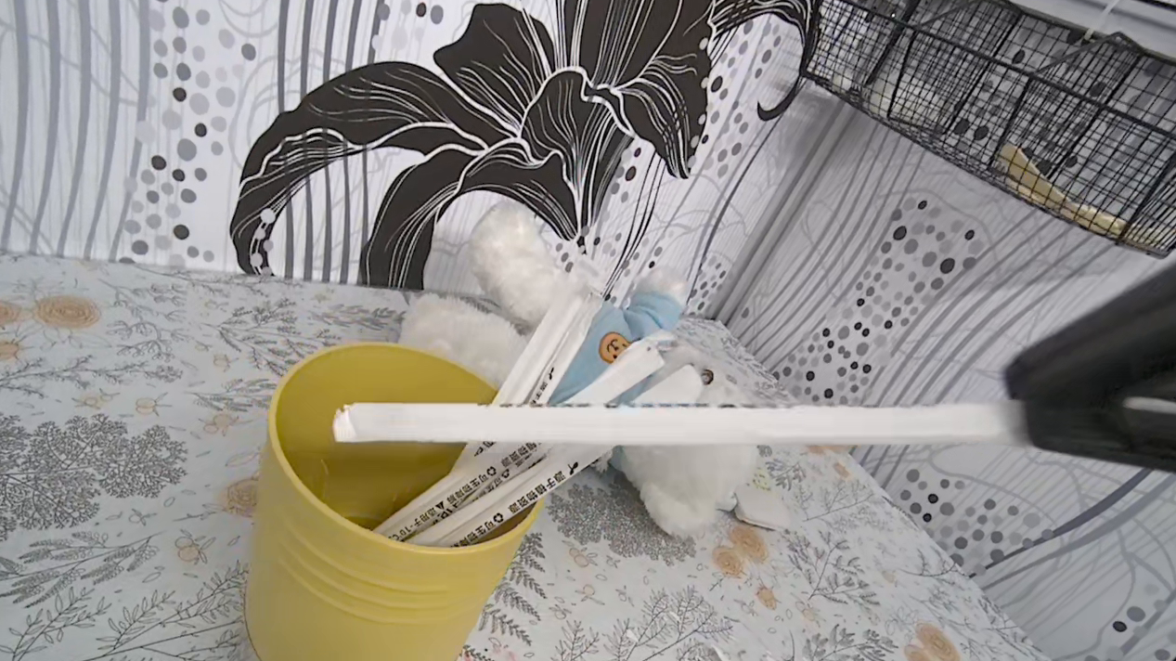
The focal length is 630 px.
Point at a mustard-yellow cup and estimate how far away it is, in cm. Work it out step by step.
Pixel: (361, 606)
Opposite edges: (255, 534), (509, 561)
Size in pixels = sqrt((509 - 255)^2 + (561 - 534)^2) = 255 px
Physical size ≈ 9.9 cm
Distance = focal length * physical size / size in pixels = 630 * 9.9 / 255 = 24.5 cm
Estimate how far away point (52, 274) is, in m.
0.474
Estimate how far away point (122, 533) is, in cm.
34.9
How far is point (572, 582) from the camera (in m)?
0.442
